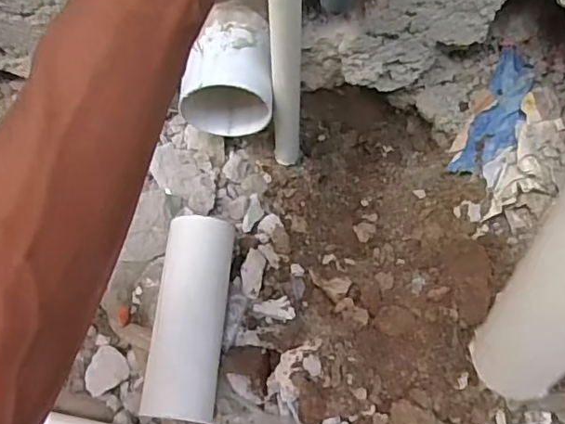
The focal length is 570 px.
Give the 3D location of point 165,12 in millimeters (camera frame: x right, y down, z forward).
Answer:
(-43, -73, 211)

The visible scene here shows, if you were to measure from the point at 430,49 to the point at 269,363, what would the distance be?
0.35 meters

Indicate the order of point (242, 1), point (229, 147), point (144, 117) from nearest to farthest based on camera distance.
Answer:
point (144, 117)
point (242, 1)
point (229, 147)

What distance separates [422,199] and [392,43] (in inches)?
6.74

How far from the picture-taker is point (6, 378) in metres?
0.19

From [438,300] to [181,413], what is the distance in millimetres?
247

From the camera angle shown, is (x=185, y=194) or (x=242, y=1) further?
(x=185, y=194)

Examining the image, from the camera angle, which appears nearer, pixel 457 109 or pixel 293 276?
pixel 293 276

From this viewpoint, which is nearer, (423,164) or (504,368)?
(504,368)

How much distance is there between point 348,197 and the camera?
2.229 feet

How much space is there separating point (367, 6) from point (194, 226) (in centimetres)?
26.5

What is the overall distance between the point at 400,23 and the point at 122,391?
0.44 meters

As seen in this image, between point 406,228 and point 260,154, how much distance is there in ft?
0.59

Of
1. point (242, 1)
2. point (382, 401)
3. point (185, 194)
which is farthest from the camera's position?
point (185, 194)

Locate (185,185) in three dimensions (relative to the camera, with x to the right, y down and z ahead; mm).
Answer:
(-100, -28, 592)

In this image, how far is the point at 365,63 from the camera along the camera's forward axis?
0.59 meters

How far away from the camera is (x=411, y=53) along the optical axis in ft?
1.92

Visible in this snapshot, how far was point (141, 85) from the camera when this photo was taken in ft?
0.69

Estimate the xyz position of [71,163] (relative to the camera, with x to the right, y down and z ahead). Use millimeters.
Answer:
(-72, -16, 196)

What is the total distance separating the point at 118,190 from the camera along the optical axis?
214 mm

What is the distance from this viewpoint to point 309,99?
2.257 ft

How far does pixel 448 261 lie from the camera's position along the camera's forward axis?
0.55 meters

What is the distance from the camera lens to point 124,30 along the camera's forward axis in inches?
7.96
